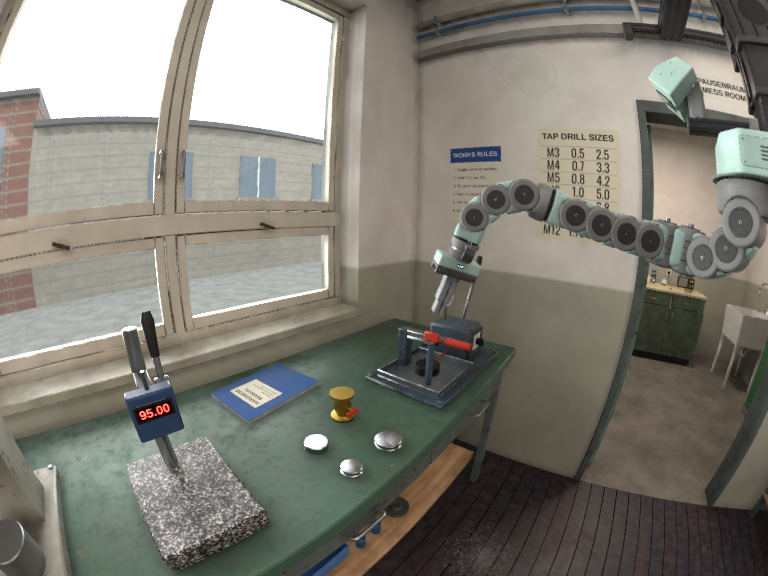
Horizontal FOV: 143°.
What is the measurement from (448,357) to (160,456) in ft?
3.24

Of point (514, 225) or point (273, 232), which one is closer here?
point (273, 232)

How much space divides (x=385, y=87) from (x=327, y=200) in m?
0.71

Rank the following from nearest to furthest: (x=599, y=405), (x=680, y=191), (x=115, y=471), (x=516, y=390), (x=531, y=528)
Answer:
(x=115, y=471)
(x=531, y=528)
(x=599, y=405)
(x=516, y=390)
(x=680, y=191)

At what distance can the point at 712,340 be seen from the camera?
2.43 meters

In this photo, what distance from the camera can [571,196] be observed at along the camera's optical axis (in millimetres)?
1233

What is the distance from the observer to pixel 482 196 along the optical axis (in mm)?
642

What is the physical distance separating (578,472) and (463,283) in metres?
1.35

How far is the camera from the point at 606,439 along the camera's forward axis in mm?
1621

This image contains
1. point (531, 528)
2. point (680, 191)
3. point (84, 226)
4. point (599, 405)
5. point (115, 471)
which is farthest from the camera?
point (680, 191)

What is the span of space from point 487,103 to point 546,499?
218.6 centimetres

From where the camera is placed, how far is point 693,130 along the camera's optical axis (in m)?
0.36

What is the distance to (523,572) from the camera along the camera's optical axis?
0.83 meters

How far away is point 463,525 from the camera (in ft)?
3.81

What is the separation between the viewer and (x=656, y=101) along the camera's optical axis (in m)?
0.83

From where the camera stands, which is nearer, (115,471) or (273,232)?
(115,471)

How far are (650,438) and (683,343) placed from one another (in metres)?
1.87

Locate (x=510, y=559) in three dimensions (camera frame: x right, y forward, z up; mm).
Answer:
(569, 919, -1222)

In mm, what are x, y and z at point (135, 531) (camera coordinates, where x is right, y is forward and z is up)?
(-471, 311, -461)

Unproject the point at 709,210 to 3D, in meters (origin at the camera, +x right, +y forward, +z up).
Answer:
(4.238, 2.293, 1.009)

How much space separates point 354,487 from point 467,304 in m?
0.89

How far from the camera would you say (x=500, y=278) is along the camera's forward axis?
5.060 feet

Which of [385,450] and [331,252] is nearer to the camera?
[385,450]
